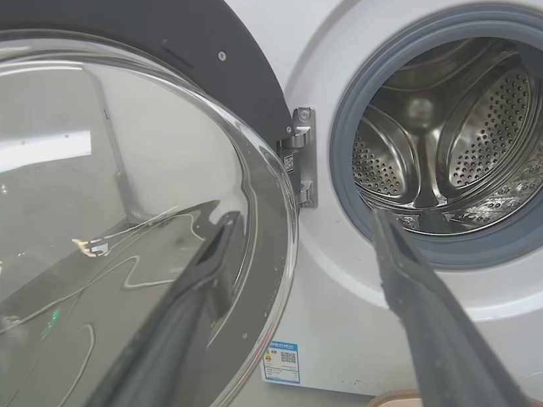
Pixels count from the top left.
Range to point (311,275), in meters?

0.504 m

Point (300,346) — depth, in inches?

22.8 in

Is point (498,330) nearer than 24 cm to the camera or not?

no

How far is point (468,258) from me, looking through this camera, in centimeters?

43.7 cm

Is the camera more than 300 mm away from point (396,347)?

yes

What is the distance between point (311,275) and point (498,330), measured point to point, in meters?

0.295 m

